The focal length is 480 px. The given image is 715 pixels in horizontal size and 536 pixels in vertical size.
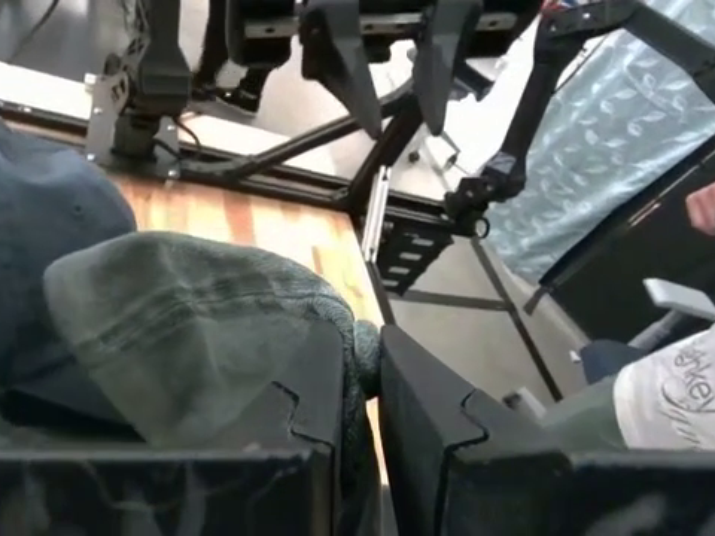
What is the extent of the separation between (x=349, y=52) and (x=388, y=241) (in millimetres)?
663

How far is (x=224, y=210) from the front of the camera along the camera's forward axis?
0.704m

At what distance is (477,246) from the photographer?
2839 millimetres

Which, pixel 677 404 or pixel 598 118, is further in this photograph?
pixel 598 118

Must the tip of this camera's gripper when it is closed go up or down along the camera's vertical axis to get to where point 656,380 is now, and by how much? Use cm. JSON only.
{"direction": "down", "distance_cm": 20.0}

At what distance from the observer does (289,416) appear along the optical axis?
6.4 cm

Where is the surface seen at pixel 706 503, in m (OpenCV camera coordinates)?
(0.026, 0.017, 0.038)

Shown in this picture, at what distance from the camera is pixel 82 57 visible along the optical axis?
1.964 meters

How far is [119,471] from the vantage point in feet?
0.106

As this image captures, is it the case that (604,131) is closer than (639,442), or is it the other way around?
(639,442)

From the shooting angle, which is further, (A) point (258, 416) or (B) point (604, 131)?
(B) point (604, 131)

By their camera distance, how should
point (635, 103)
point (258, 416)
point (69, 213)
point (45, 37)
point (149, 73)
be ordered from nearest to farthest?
point (258, 416) < point (69, 213) < point (149, 73) < point (45, 37) < point (635, 103)

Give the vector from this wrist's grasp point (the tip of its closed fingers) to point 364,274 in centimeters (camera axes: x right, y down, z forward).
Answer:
(0.8, -0.9, 65.6)

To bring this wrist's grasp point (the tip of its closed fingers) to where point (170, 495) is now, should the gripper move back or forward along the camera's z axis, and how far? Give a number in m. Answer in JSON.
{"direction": "back", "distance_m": 0.076}

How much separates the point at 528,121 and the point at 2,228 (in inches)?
31.56

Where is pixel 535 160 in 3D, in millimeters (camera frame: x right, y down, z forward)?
(934, -572, 2645)

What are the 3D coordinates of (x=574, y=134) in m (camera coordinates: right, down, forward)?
(1.058, -0.656, 2.471)

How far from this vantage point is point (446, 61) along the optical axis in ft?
0.936

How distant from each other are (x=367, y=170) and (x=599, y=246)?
2.072 meters

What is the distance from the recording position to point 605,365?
4.974ft

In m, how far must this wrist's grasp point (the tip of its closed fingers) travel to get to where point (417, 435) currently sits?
0.041

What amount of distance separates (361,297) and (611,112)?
212.3 centimetres

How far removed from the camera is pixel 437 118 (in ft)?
0.925

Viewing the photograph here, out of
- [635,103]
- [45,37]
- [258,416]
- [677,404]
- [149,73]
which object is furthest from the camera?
[635,103]

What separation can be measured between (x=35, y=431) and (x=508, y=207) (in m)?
2.780

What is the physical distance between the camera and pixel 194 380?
0.136m

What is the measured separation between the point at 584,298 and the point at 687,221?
582mm
